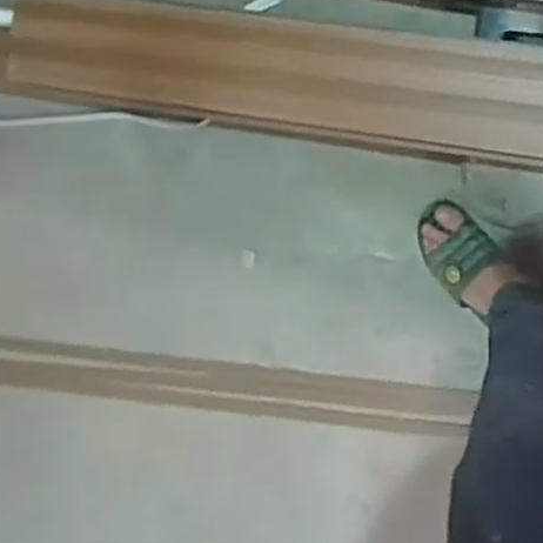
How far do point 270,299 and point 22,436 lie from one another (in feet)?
1.98

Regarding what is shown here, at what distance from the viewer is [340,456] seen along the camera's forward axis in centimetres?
148.3

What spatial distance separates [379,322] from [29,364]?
0.57m

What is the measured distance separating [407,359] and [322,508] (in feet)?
0.98

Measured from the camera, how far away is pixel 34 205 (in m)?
1.49

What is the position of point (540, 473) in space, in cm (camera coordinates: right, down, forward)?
(19.1, 14.2, 62.3)

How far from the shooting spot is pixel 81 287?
4.978 feet

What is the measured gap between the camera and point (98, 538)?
168.0 centimetres

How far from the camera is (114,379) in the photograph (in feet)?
4.84

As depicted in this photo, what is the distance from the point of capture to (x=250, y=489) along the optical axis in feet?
5.02

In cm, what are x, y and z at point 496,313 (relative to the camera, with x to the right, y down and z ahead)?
(31.0, 5.7, 118.6)

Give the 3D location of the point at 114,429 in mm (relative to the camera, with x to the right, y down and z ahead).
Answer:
(-272, 273, 1640)

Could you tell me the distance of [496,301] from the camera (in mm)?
1192

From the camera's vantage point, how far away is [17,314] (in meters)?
1.55

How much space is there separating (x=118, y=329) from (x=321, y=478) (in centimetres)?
41.9

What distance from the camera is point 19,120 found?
1.42 m
